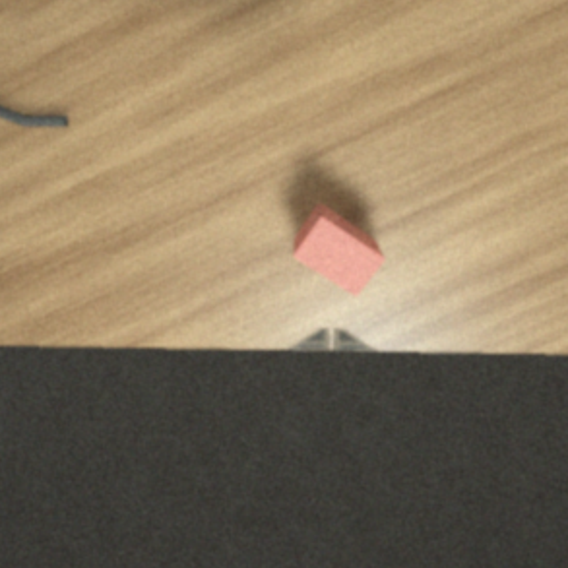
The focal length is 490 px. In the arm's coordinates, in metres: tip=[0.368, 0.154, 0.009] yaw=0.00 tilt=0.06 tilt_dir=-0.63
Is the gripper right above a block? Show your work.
Block: pixel (338, 251)
Where the gripper would land: (319, 248)
Error right in the picture: about 0.009 m
Error up in the picture: about -0.001 m
Picture right, in the arm's axes = (cos(yaw), sin(yaw)) = (cos(0.00), sin(0.00)) = (1.000, 0.000)
Picture up, in the arm's axes = (-sin(yaw), cos(yaw)) = (0.000, 1.000)
Move = error right * picture right + error up * picture up = 0.009 * (1.000, 0.000) + (-0.001) * (0.000, 1.000) = (0.009, -0.001) m
Goal = tip + move = (0.368, 0.154) + (0.009, -0.001) = (0.377, 0.153) m
Length of the move = sqrt(0.009^2 + (-0.001)^2) = 0.009 m
Lined up (within 0.02 m)? 0.009 < 0.02, so yes
